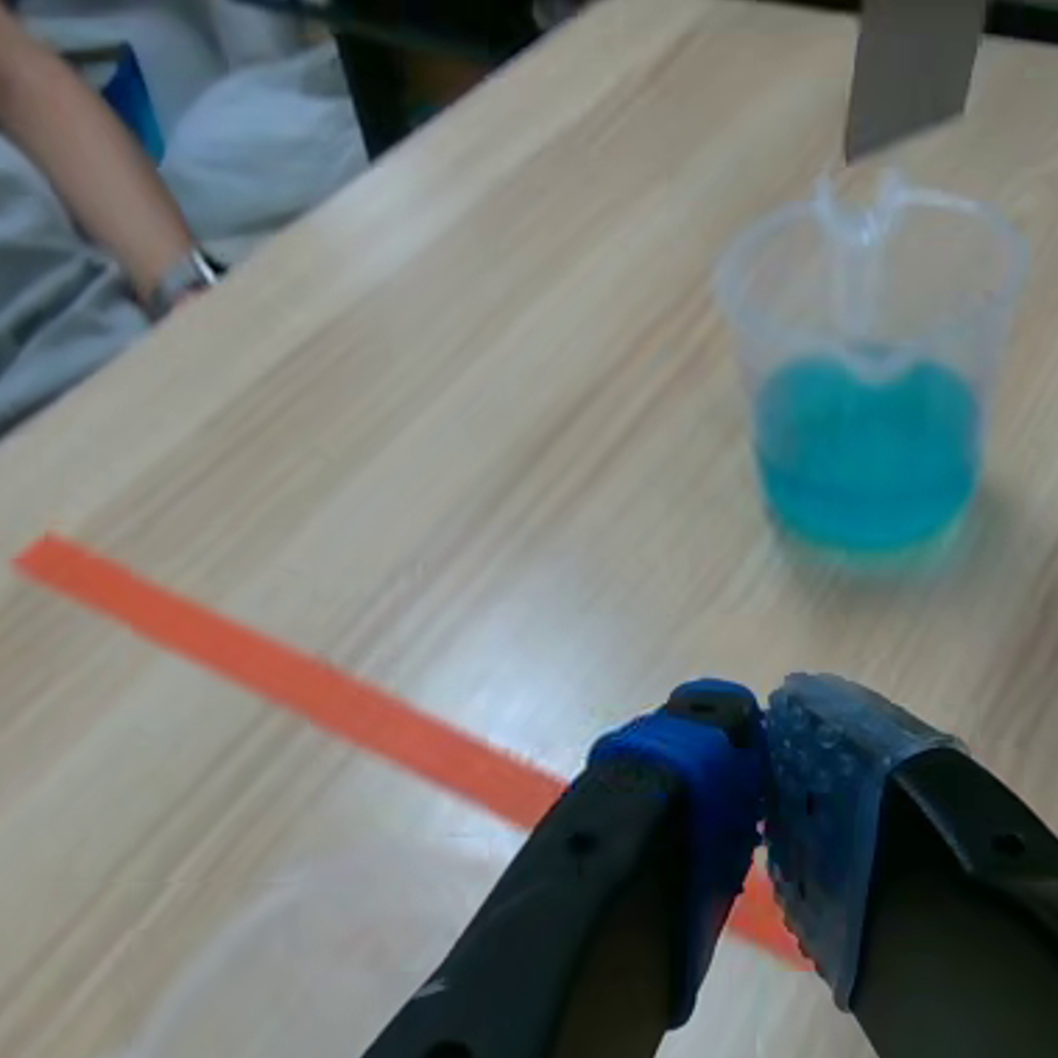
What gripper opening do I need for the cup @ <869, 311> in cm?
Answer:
About 8.3 cm.
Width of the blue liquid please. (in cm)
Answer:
About 7.1 cm.
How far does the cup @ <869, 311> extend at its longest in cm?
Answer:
About 12.2 cm.
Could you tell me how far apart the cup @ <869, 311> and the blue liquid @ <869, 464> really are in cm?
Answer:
About 7.7 cm.
